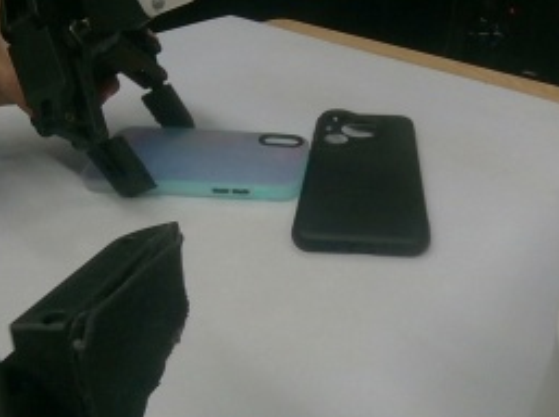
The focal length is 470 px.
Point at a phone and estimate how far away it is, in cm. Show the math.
Location: (359, 216)
Edge pixels: (305, 180), (423, 186)
Apparent size = sqrt((423 - 305)^2 + (186 - 180)^2) = 118 px
Real size: about 7.4 cm
Depth = focal length * real size / apparent size = 470 * 7.4 / 118 = 29.5 cm
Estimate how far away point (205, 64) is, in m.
0.51
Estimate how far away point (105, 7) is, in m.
0.26
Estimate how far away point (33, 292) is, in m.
0.24
